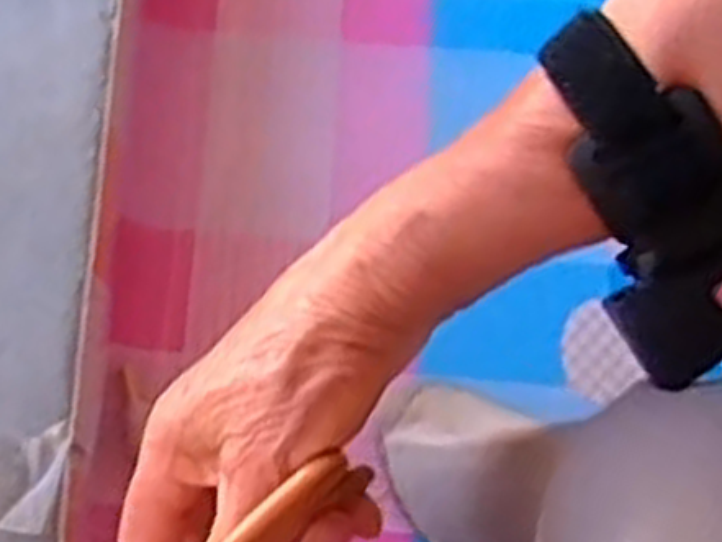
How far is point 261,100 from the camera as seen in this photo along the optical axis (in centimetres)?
80.5

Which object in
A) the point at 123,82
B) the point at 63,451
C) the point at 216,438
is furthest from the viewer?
the point at 123,82

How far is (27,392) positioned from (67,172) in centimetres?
11.2

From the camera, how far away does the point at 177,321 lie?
74.3 cm

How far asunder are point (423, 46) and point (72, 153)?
0.280 m

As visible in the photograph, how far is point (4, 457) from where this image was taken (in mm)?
566

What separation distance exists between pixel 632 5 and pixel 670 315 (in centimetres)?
8.6

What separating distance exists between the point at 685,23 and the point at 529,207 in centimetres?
5.9

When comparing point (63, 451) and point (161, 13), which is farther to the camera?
point (161, 13)

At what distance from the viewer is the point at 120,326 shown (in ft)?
2.385

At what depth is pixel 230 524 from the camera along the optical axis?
13.69 inches

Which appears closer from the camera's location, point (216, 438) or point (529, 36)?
point (216, 438)

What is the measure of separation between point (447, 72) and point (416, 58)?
2.2 centimetres

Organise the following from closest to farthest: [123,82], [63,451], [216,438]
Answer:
[216,438]
[63,451]
[123,82]

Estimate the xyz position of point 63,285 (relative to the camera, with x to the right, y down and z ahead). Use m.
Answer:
(-0.142, 0.007, 0.601)

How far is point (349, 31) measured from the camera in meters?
0.818

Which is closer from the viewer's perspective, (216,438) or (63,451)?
(216,438)

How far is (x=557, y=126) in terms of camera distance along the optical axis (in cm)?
33.4

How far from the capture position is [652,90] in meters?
0.325

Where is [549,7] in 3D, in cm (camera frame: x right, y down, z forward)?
(11.9, -16.8, 82.3)

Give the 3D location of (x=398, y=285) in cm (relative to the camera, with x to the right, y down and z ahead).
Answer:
(1.0, 0.4, 34.6)

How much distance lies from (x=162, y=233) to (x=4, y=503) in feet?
0.773

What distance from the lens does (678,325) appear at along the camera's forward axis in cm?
36.4
